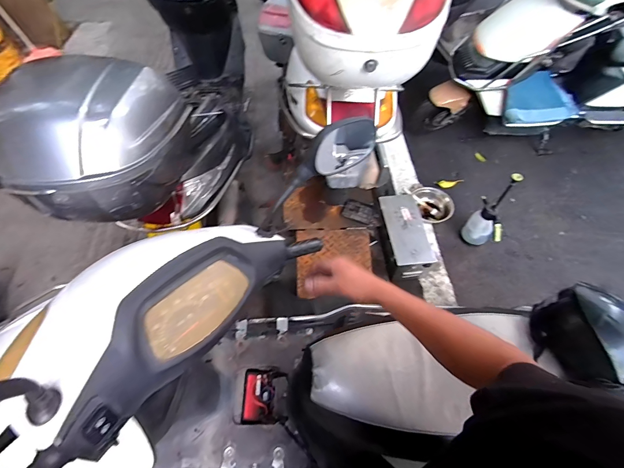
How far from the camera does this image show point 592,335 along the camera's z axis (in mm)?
624

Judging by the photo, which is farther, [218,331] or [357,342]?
[357,342]

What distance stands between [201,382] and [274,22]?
1.63 meters

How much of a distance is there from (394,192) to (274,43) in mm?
1038

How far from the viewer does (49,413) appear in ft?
1.06

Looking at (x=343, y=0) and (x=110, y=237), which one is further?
(x=110, y=237)

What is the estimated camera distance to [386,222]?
168.0 centimetres

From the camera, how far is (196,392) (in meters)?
0.91

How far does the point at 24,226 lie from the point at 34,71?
3.131 ft

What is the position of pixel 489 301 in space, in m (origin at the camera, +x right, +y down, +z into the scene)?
(0.900, 0.342, 1.661)

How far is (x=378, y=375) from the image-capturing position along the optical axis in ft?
2.35

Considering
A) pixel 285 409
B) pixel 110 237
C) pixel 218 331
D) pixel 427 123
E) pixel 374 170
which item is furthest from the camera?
pixel 427 123

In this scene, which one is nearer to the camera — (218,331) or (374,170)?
(218,331)

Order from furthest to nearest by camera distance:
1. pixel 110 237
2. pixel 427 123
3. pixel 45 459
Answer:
pixel 427 123
pixel 110 237
pixel 45 459

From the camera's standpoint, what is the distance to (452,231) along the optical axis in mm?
1828

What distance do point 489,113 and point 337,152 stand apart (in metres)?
1.24

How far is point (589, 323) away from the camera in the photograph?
2.095ft

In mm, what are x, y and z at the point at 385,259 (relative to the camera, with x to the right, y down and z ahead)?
(380, 130, 1685)

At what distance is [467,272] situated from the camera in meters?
1.71

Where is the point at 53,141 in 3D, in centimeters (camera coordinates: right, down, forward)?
(-57.0, -20.3, 72.0)

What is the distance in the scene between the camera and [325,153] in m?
1.18

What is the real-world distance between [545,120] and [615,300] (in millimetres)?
1667

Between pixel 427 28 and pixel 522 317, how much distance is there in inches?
27.10
